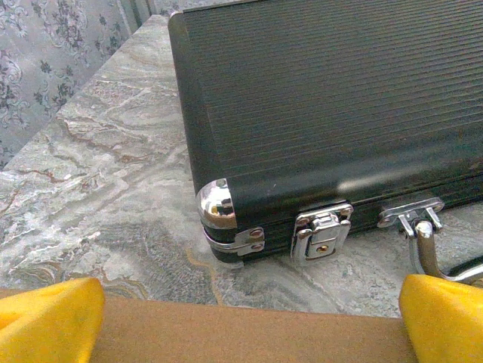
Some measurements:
**Should you shift left or right to be lined up with the cardboard located at <143, 330>?**
Left

**How far left or right should I steer the arm to line up with the silver case latch located at <321, 231>?**
Right by 31 mm

**How far is the cardboard located at <143, 330> displaced vertically from the end effector's aim, in the end effector frame?**
Down by 16 mm

**Left or right: which way must the jaws travel to line up with the black case located at <319, 103>?**
Right

**If the hand keeps moving straight where it points, how far until the fingertips are level with the silver case latch located at <321, 231>?**
Roughly 38 mm

**How far should the end effector advance along its axis to be level with the black case located at <319, 103>?**
Roughly 85 mm

